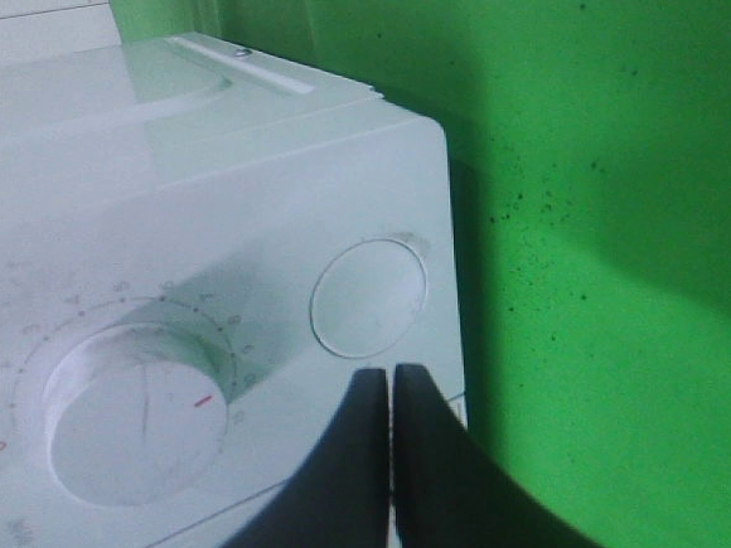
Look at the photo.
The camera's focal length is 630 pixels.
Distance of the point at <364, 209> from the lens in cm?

15.7 cm

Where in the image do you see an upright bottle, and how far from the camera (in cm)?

Not in frame

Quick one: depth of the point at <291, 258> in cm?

15.3 cm

